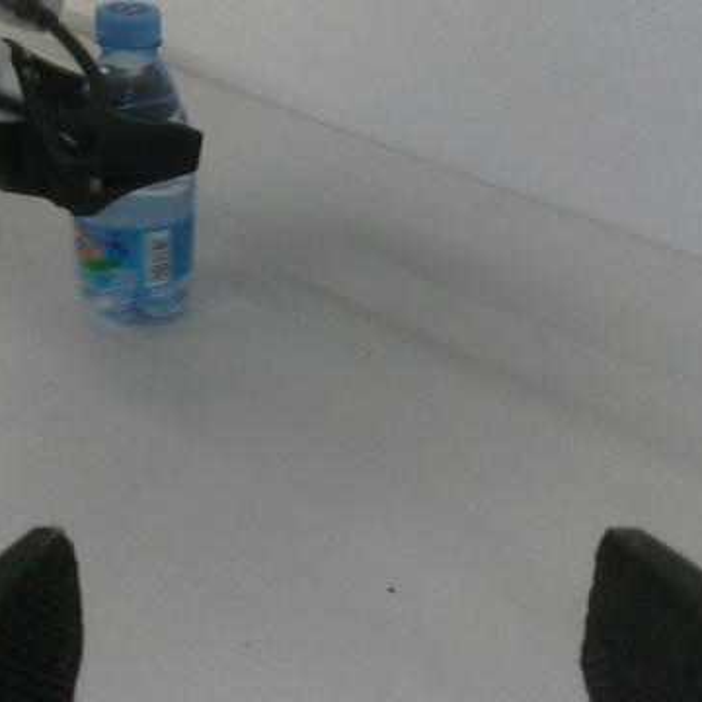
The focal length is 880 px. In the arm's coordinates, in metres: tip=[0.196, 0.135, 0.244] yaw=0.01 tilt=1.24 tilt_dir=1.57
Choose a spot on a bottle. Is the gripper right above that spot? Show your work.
Bottle: at (133, 240)
Going straight down, the gripper lands: below the image
Error right in the image ≈ -0.087 m
Error up in the image ≈ 0.331 m
Image right, in the arm's axes = (cos(yaw), sin(yaw)) = (cos(0.01), sin(0.01)) = (1.000, 0.010)
Image up, in the arm's axes = (-sin(yaw), cos(yaw)) = (-0.010, 1.000)
Move = error right × image right + error up × image up = -0.087 × (1.000, 0.010) + 0.331 × (-0.010, 1.000) = (-0.090, 0.330) m
New position = tip + move = (0.196, 0.135) + (-0.090, 0.330) = (0.106, 0.465) m
Distance to move = √((-0.090)² + 0.330²) = 0.342 m
Lined up (within 0.02 m)? 0.342 ≥ 0.02, so no
